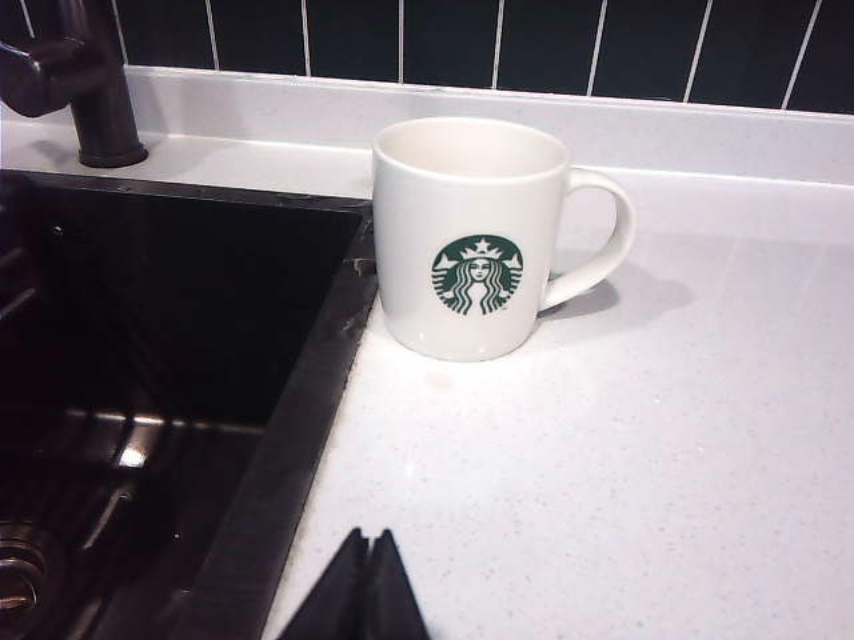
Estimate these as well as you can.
Wiping the photo from its right edge toward its left edge, which gets reached sooner, the drain at pixel (x=31, y=559) or the white mug at pixel (x=470, y=190)?
Answer: the white mug
A robot computes the horizontal offset from the white mug at pixel (x=470, y=190) to the drain at pixel (x=31, y=559) in image pixels, with x increasing rightward. Is that offset positive or negative?
Answer: negative
Suppose a leash fixed at the camera lets a toy go as far as the drain at pixel (x=31, y=559) at most. Could the toy get to the round green logo at pixel (x=478, y=267)?
Answer: yes
Sweeping upward from the bottom border of the picture, would the round green logo at pixel (x=478, y=267) be reached before the drain at pixel (x=31, y=559)?
Answer: no
